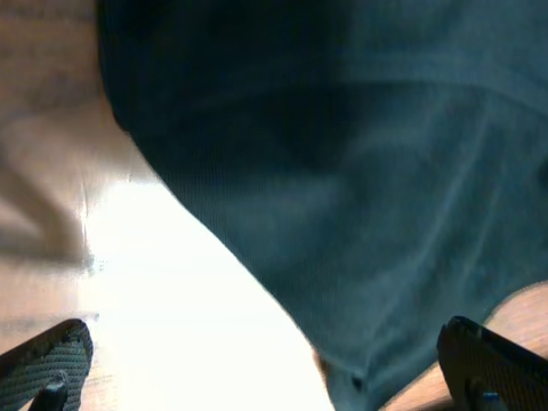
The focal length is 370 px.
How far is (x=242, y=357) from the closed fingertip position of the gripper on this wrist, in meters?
0.062

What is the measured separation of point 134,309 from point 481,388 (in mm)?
102

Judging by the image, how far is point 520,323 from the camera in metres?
0.212

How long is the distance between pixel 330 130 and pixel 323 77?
0.017 m

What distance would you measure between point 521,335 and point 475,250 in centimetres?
9.1

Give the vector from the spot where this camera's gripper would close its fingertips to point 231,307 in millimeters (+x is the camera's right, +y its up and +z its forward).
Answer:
(-13, -4, 42)

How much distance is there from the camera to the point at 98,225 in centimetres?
10.8

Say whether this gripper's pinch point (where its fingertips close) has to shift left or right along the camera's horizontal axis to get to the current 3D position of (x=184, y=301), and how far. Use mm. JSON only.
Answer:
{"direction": "left", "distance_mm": 29}

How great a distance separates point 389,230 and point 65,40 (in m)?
0.122

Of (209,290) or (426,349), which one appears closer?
(209,290)

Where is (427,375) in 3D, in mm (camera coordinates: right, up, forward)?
(83, -92, 202)

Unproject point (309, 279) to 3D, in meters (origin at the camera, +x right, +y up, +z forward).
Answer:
(0.014, -0.028, 0.142)

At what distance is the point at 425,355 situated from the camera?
0.600ft

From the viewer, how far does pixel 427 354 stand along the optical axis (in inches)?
7.21

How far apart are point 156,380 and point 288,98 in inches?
4.46

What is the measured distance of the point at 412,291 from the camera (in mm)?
166

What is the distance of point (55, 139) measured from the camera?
0.095 m

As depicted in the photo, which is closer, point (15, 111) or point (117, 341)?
point (15, 111)

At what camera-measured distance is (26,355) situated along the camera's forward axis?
69 millimetres

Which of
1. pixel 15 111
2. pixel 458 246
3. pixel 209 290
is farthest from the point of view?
pixel 458 246

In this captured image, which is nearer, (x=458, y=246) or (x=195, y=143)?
(x=195, y=143)

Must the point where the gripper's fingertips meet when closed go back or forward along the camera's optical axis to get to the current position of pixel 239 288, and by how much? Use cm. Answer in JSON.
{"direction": "forward", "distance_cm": 4.0}

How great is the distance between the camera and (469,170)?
0.151 metres

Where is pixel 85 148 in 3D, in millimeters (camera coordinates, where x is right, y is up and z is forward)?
(-51, 15, 99)

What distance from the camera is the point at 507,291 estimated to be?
0.622ft

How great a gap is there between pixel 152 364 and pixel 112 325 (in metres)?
0.024

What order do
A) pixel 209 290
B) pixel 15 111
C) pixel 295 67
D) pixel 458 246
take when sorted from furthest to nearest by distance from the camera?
1. pixel 458 246
2. pixel 209 290
3. pixel 295 67
4. pixel 15 111
